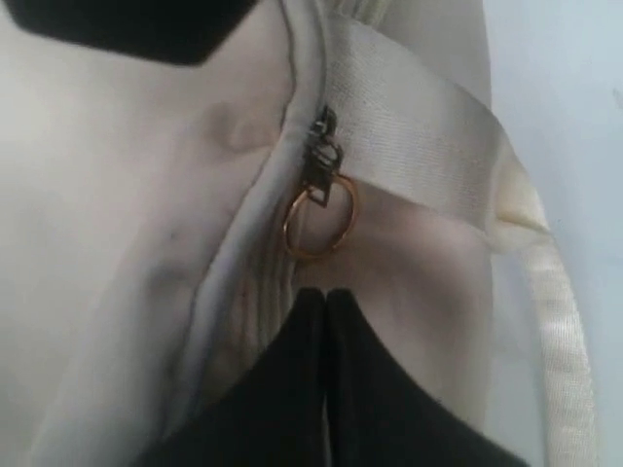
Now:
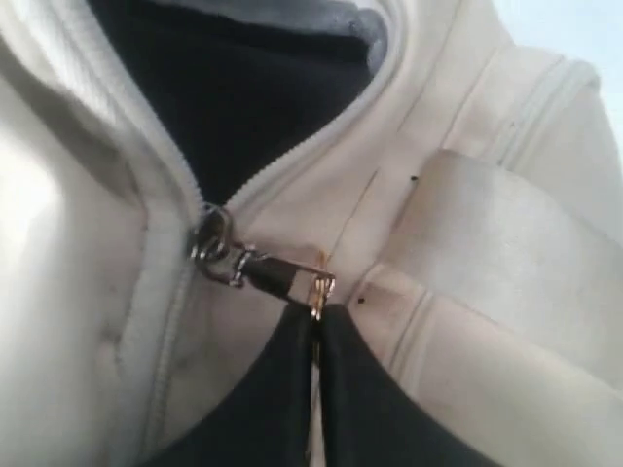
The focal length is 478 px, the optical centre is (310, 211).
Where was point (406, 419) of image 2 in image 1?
on the gripper
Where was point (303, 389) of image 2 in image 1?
on the gripper
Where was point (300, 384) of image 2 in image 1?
on the gripper
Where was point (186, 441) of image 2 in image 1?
on the gripper
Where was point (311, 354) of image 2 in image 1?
on the gripper
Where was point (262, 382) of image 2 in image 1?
on the gripper
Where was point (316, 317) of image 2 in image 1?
on the gripper
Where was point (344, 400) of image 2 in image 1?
on the gripper
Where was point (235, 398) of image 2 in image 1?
on the gripper
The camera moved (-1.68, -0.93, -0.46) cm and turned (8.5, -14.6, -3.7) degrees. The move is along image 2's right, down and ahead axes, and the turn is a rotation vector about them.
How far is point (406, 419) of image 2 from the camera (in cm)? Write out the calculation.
Same point in image 1: it moves with the camera, so can't triangulate
Depth by eye ≈ 7.0 cm
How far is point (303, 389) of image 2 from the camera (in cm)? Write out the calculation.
Same point in image 1: it moves with the camera, so can't triangulate
Depth by eye ≈ 8.0 cm
